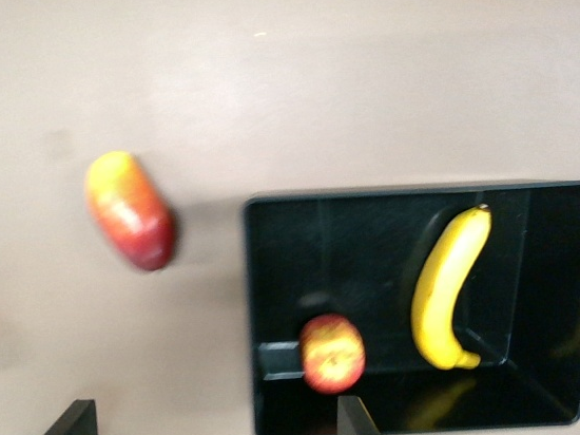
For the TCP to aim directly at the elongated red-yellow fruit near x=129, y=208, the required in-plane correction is 9.8 cm to the left and 8.4 cm up.
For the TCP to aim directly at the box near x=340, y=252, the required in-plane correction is 11.3 cm to the right and 3.7 cm up.
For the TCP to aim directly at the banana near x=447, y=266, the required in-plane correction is 22.3 cm to the right and 2.4 cm up.
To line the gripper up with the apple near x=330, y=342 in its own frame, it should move 9.7 cm to the right and 5.2 cm down.
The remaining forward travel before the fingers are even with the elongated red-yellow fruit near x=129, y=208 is 22.3 cm.
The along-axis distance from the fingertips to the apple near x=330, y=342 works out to 25.3 cm.
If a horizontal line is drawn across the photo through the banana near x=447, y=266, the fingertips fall below it.
